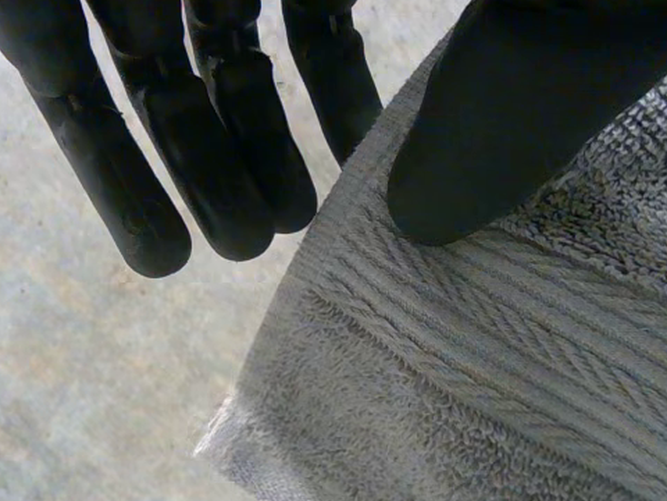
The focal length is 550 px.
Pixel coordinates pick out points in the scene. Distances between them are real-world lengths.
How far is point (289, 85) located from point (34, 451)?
561 mm

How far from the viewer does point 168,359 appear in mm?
675

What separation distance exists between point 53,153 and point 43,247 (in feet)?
0.37

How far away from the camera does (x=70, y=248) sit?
0.65 metres

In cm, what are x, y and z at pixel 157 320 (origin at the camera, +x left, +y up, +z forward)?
(22.1, -8.8, 67.2)

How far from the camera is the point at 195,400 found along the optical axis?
68.2cm

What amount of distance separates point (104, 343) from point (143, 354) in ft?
0.16

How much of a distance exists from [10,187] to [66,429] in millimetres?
300

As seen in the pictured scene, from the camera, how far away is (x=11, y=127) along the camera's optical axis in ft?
2.07

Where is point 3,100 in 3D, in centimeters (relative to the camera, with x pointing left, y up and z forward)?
(39.4, 17.9, 62.9)

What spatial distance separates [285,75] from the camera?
2.391 ft

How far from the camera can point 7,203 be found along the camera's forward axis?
24.68 inches

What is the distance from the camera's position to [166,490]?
2.193 ft

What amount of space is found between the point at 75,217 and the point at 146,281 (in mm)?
115

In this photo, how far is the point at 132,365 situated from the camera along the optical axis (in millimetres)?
662

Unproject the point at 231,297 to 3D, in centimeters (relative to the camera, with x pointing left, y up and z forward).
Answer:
(13.3, -6.1, 70.0)

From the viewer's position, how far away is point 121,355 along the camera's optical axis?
658 mm
